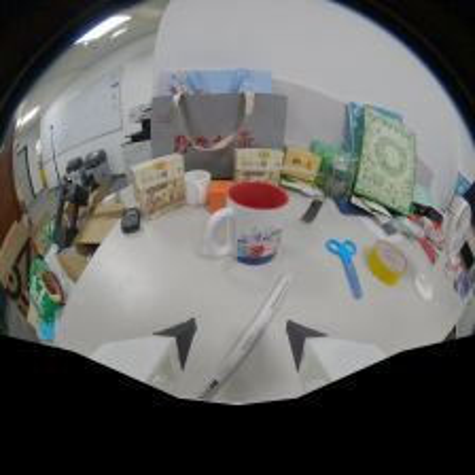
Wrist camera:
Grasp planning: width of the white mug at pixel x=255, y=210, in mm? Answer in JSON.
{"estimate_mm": 84}

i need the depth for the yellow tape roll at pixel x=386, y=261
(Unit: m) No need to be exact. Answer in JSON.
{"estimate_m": 0.23}

